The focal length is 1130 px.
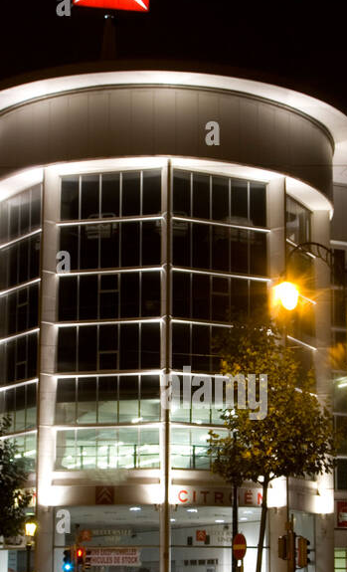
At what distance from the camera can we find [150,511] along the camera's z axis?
163 ft

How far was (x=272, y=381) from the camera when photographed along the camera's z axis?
32.0m

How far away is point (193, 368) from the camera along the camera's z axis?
50373mm

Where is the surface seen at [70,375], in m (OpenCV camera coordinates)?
(-4.68, 4.03, 51.40)

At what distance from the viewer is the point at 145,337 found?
5085cm

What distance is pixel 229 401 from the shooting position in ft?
143

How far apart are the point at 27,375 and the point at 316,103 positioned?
731 inches

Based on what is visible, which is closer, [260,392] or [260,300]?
[260,392]

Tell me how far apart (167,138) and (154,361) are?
32.8ft

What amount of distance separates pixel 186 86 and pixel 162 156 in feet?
11.6

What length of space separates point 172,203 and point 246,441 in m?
21.4

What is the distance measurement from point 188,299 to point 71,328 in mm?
5544

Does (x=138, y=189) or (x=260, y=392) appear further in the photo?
(x=138, y=189)

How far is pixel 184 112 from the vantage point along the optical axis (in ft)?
173

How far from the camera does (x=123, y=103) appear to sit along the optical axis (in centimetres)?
5267

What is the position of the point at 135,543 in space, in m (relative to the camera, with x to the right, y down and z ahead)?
(-1.71, 11.42, 49.72)

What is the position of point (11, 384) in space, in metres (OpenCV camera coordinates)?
(-7.71, 4.67, 54.13)

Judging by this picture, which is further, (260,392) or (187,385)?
(187,385)

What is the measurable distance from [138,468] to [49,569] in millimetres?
5887

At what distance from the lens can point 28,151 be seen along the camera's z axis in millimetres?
53692

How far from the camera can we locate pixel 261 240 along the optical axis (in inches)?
2110
